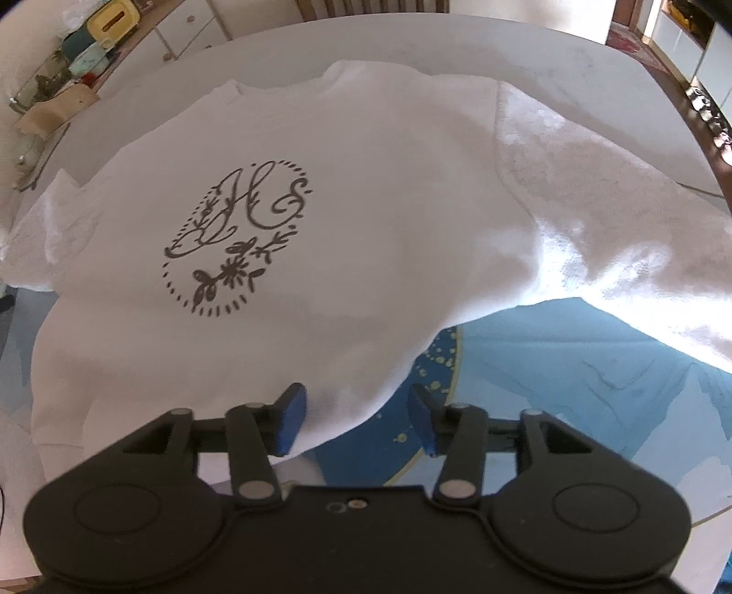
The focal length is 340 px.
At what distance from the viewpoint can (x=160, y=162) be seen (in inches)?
10.71

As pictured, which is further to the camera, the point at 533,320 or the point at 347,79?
the point at 347,79

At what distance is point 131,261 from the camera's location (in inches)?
9.28

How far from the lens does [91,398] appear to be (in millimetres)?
199

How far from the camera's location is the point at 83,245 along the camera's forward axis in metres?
0.266

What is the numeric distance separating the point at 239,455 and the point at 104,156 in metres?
0.473

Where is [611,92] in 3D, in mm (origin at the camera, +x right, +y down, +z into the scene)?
(233, -217, 214)

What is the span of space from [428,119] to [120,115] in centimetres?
46.3

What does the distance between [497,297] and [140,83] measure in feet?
2.007

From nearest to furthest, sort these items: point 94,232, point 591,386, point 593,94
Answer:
1. point 591,386
2. point 593,94
3. point 94,232

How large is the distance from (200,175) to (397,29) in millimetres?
264

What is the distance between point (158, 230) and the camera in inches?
9.43

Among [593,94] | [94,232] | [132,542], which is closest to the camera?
[132,542]

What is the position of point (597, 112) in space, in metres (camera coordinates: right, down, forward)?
(0.199, -0.179, 0.209)

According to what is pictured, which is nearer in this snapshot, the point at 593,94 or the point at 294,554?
the point at 294,554

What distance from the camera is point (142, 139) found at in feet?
0.970

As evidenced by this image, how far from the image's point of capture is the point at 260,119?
259 mm

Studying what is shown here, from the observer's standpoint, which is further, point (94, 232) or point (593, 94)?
point (94, 232)

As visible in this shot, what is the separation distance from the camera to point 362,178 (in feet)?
0.702

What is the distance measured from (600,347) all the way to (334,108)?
0.869ft

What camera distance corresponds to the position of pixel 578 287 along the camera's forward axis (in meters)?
0.168

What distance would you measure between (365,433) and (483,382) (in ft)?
0.224

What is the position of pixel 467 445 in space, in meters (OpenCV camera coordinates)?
(0.023, 0.030, 0.074)
